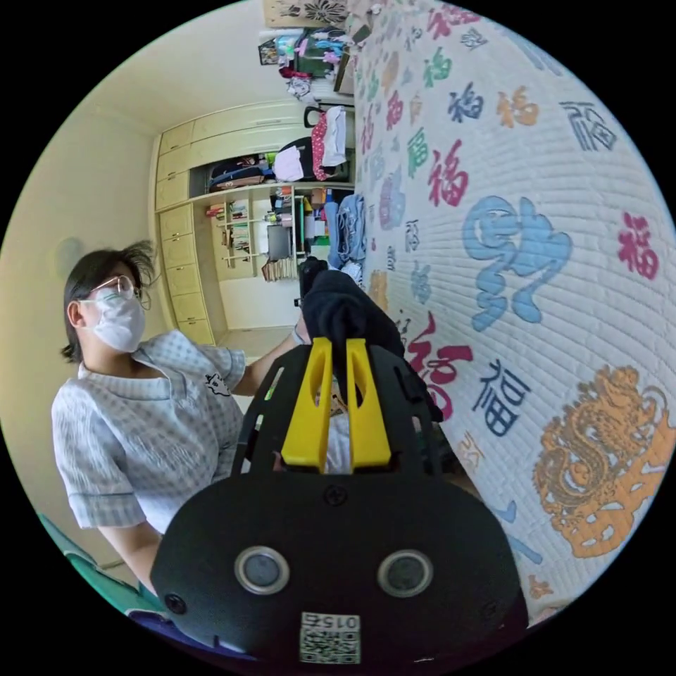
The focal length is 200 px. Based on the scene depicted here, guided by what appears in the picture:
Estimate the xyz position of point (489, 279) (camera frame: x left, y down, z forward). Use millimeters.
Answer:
(-191, -79, 198)

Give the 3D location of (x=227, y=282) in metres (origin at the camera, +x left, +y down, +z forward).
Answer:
(1.807, -0.990, 2.902)

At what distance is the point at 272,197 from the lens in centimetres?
218.5

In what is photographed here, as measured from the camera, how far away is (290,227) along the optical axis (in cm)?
238.3

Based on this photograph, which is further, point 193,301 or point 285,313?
point 285,313

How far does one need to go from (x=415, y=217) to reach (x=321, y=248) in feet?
7.765

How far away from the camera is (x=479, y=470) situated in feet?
0.675

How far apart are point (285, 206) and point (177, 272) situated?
5.865 ft

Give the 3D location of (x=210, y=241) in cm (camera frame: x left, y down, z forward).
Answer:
(194.4, -155.2, 243.6)

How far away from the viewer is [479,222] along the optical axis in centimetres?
19.2

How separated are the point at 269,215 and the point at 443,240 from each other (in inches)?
113.51

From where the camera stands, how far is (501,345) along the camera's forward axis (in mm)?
194

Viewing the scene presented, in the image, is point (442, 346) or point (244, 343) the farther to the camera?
point (244, 343)

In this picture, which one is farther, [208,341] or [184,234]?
[208,341]

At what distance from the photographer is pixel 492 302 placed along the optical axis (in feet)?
0.658

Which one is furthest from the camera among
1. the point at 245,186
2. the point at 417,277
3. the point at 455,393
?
the point at 245,186

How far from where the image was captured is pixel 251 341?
9.916 ft

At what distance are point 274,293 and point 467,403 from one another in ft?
10.751

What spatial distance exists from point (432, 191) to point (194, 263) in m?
2.984

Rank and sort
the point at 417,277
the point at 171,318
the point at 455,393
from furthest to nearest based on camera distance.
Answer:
the point at 171,318, the point at 417,277, the point at 455,393

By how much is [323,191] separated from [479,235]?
246.9 cm

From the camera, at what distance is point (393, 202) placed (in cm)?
44.0

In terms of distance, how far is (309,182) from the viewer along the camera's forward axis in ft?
6.108
